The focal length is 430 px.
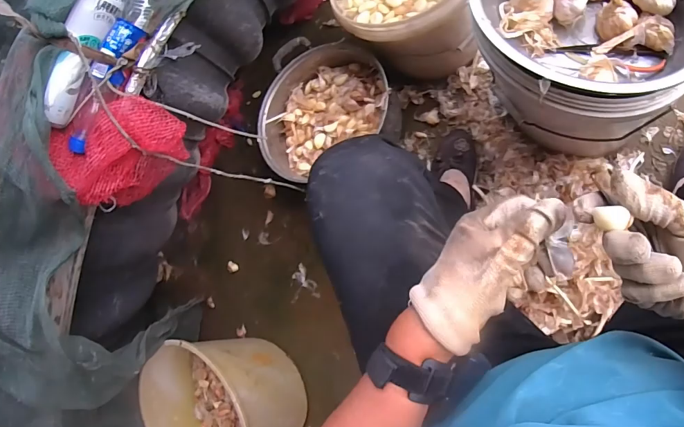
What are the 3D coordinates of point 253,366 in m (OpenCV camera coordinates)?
(-0.188, 0.289, 0.797)

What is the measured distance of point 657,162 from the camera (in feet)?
2.100

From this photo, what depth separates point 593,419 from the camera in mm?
228

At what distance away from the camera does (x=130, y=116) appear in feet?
1.497

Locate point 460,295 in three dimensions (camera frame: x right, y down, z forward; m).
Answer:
(0.080, 0.056, 0.277)

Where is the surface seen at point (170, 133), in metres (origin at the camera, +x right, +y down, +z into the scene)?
(-0.214, -0.102, 0.485)

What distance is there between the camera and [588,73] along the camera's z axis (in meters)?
0.451

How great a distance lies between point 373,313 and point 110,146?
1.200ft

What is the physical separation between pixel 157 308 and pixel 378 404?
3.270ft

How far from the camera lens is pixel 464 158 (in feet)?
2.469

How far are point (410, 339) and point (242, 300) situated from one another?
0.784 metres

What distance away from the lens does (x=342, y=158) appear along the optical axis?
0.401 meters

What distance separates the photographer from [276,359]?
0.871 m

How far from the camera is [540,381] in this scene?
10.84 inches

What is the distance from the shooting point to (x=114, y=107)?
45.0cm
